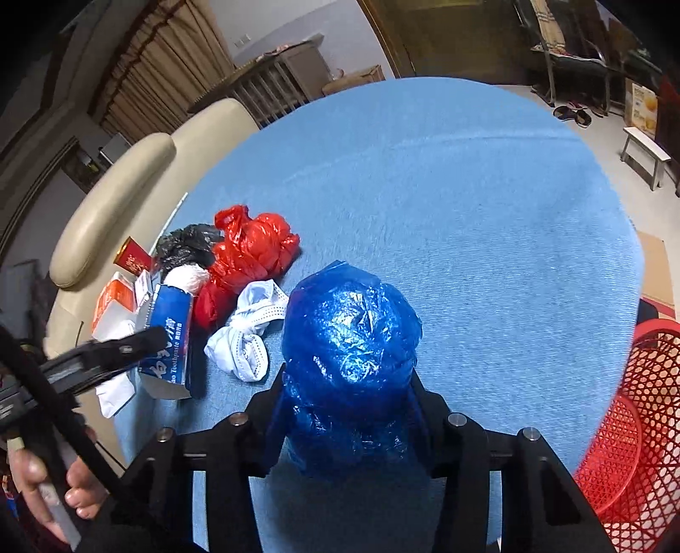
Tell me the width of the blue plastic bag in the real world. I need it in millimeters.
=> 47 millimetres
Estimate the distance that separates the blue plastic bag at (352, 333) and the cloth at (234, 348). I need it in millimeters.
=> 104 millimetres
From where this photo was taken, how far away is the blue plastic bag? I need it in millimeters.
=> 91 millimetres
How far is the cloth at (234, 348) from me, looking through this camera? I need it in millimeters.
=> 160 millimetres
